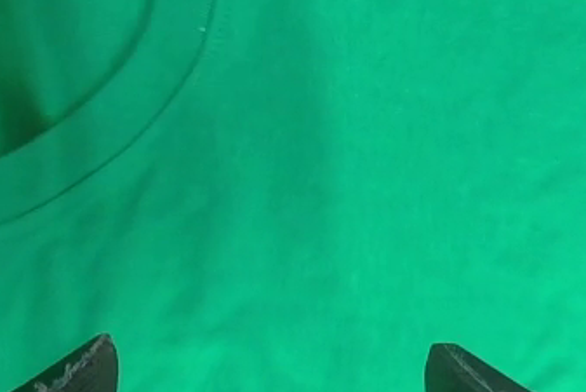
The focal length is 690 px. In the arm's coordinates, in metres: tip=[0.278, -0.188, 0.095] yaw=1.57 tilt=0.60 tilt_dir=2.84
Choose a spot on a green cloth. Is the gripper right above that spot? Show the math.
Green cloth: pixel (280, 119)
Where the gripper would land: (227, 251)
Error right in the image ~ 0.018 m
Error up in the image ~ 0.043 m
Image right, in the arm's axes = (cos(yaw), sin(yaw)) = (cos(1.57), sin(1.57)) = (0.001, 1.000)
Image up, in the arm's axes = (-sin(yaw), cos(yaw)) = (-1.000, 0.001)
Move = error right * image right + error up * image up = 0.018 * (0.001, 1.000) + 0.043 * (-1.000, 0.001) = (-0.043, 0.018) m
Goal = tip + move = (0.278, -0.188) + (-0.043, 0.018) = (0.235, -0.170) m
Distance to move = sqrt((-0.043)**2 + 0.018**2) = 0.047 m
Lined up (within 0.02 m)? 0.047 >= 0.02, so no
